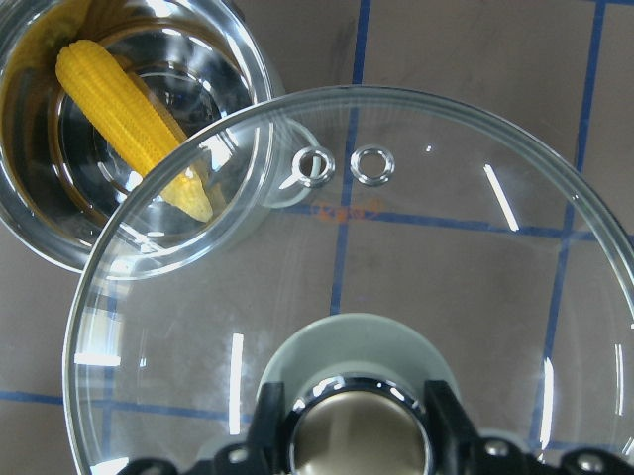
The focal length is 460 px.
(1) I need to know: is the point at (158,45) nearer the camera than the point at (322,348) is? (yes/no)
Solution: No.
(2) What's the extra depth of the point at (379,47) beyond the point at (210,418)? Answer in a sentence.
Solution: Seen from the camera, the point at (379,47) lies further off than the point at (210,418) by about 22.4cm.
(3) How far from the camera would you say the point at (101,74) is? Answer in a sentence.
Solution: In this image, the depth of the point at (101,74) is roughly 38.3cm.
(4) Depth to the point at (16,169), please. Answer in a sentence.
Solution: The point at (16,169) has a depth from the camera of 36.7cm.
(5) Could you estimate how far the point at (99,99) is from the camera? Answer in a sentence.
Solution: The camera sees the point at (99,99) at a depth of 38.3cm.
